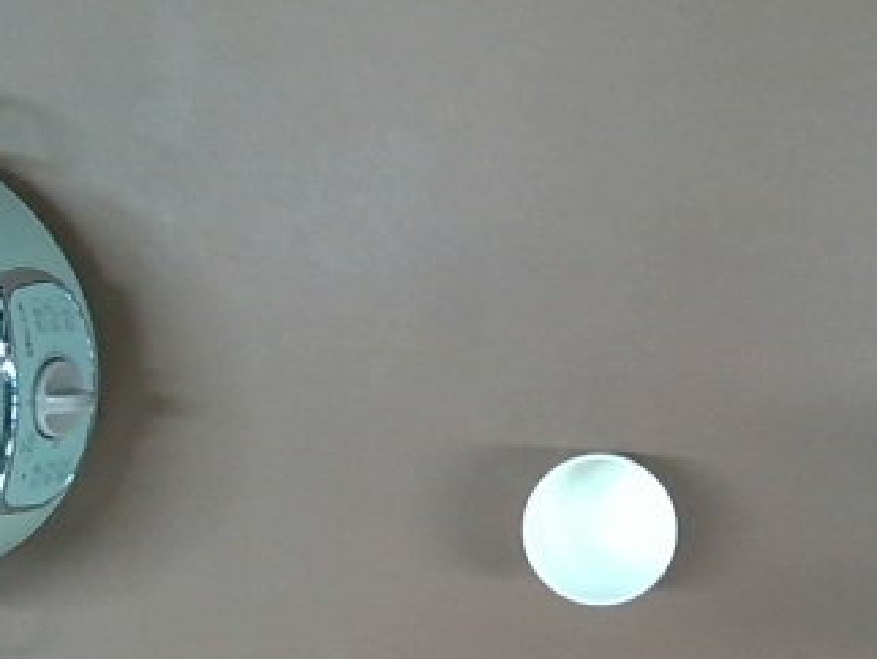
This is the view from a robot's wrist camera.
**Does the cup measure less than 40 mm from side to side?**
no

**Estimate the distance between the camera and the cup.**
around 539 mm

